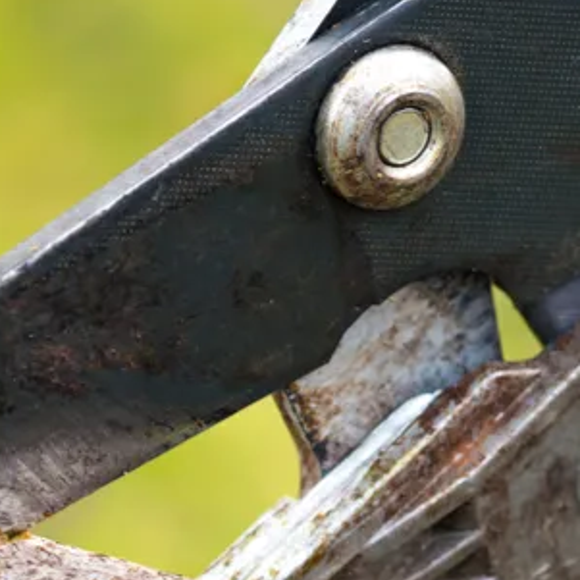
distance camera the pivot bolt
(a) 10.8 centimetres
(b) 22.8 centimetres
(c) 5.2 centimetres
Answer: b
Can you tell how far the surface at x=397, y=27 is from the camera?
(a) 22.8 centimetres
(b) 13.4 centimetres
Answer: a
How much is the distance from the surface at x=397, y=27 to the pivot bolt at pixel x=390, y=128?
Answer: 0.7 centimetres
